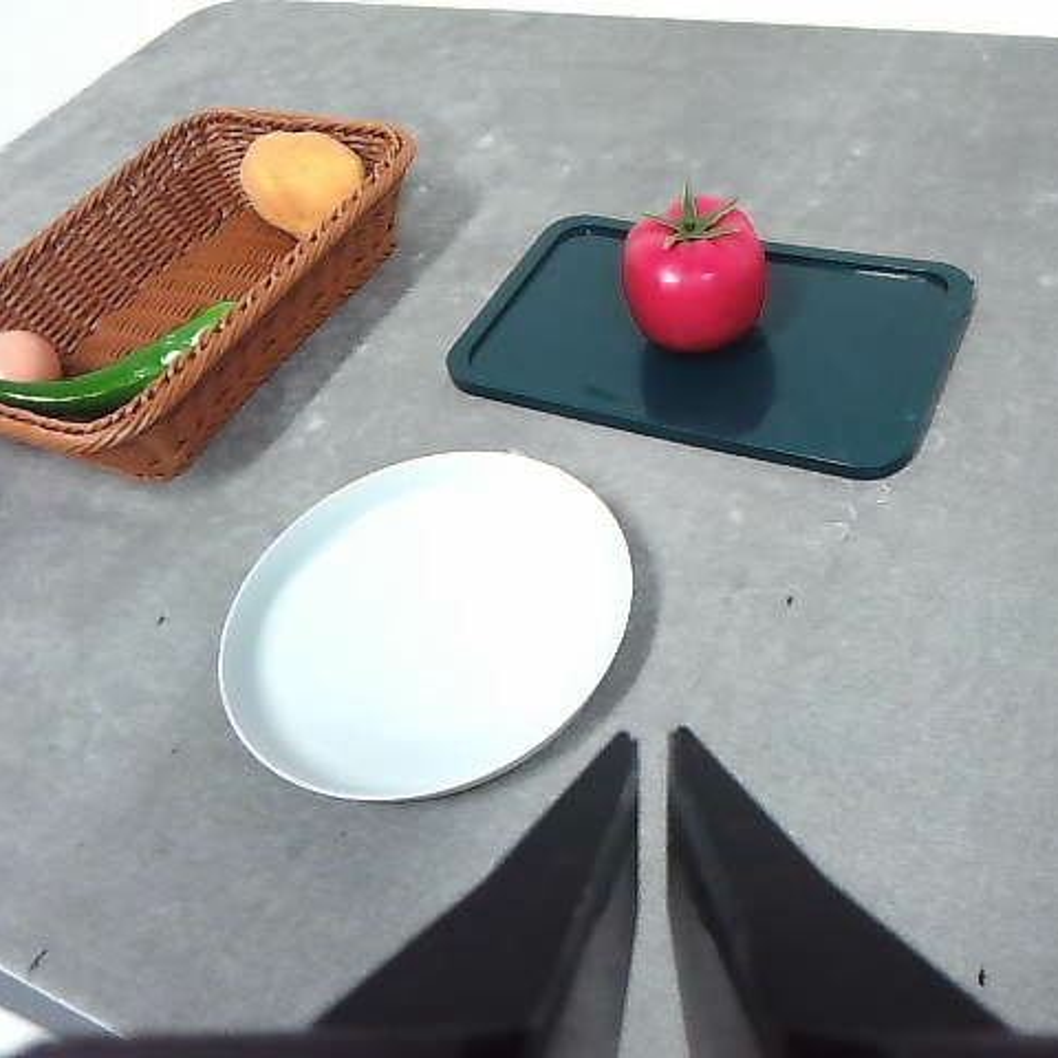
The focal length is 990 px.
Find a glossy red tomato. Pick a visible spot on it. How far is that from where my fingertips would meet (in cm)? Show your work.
Where the fingertips would meet: at (655, 764), depth ≈ 12.3 cm
Glossy red tomato: at (695, 276), depth ≈ 49.8 cm
Ahead = object depth - fingertip depth = 49.8 - 12.3 = 37.5 cm
Right of the fingertips ≈ 2.3 cm
Down from the fingertips ≈ -15.5 cm
Straight-line distance = sqrt(ahead^2 + right^2 + down^2) = sqrt(37.5^2 + 2.3^2 + (-15.5)^2) = 40.6 cm
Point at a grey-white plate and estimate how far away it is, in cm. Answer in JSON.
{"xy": [426, 620], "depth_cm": 45.3}
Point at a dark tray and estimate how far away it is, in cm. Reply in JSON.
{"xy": [851, 366], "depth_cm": 52.2}
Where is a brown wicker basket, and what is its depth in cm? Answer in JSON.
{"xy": [144, 276], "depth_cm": 65.1}
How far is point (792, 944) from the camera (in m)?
0.075
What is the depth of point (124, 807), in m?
0.415
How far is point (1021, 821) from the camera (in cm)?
36.3
